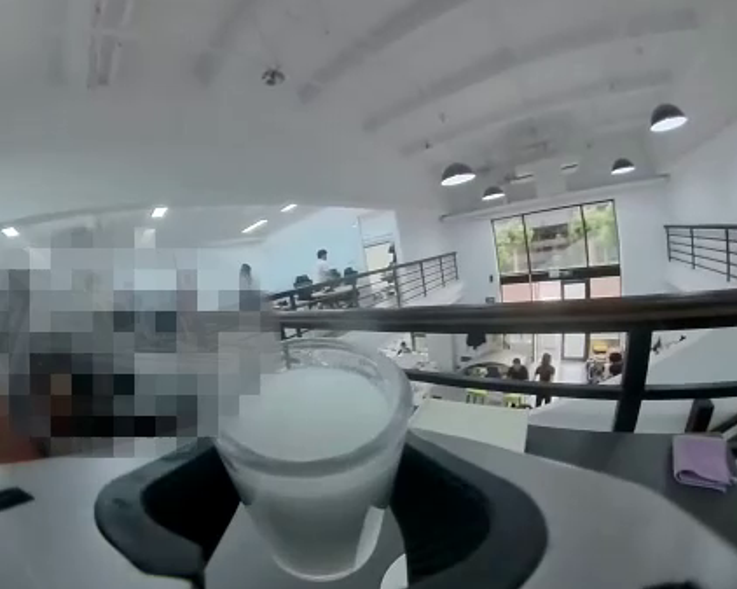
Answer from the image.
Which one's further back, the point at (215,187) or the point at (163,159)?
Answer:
The point at (215,187).
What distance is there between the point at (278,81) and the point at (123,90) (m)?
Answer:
1.59 m.
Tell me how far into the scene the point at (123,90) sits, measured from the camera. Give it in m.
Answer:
1.49 m.
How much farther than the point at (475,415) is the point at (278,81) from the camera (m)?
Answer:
1.32 m.
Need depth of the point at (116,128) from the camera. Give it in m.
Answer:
1.55 m.
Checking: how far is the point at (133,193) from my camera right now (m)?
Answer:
1.83 m.
